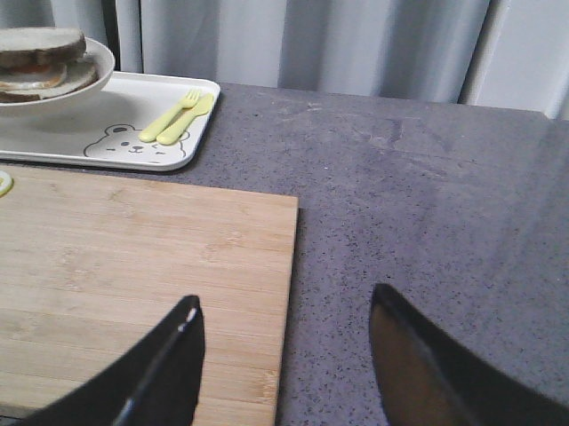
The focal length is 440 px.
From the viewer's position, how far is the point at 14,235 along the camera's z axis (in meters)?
0.36

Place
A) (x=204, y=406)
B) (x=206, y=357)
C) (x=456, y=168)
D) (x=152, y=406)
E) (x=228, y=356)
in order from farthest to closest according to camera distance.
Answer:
(x=456, y=168) → (x=228, y=356) → (x=204, y=406) → (x=206, y=357) → (x=152, y=406)

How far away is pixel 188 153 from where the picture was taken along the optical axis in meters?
0.50

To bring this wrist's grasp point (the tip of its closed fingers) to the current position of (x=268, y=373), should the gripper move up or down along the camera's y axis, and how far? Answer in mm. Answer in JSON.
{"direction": "down", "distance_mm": 75}

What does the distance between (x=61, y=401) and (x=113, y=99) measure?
2.020 ft

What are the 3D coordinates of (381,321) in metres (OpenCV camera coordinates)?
(0.023, 0.027, 0.100)

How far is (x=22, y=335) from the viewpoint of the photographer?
287 mm

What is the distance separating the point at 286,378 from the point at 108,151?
1.128 ft

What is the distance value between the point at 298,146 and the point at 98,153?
0.780 ft

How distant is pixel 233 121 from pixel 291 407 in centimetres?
41.6

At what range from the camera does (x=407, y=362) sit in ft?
0.28

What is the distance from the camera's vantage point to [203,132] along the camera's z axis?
1.800 feet

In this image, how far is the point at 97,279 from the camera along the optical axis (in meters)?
0.33

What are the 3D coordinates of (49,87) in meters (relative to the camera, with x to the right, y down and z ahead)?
(-0.261, -0.130, 0.496)

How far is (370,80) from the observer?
72.1 centimetres

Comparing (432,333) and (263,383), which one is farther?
(263,383)

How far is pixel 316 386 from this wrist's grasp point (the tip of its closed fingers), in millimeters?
194

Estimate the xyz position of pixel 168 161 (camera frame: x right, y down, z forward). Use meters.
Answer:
(-0.129, -0.048, 0.499)

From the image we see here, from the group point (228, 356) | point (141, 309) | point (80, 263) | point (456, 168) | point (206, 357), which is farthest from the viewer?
point (456, 168)

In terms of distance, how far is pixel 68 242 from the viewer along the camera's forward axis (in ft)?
1.18

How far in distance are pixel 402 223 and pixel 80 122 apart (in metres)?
0.41

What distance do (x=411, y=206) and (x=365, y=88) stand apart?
12.88 inches

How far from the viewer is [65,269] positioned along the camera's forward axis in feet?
1.11

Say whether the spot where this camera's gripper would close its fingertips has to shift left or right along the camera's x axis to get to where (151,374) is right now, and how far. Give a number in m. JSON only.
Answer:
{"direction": "left", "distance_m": 0.025}

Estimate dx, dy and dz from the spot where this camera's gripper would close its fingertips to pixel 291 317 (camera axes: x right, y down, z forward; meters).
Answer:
(0.004, 0.055, 0.215)

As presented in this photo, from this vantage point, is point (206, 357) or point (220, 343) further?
point (220, 343)
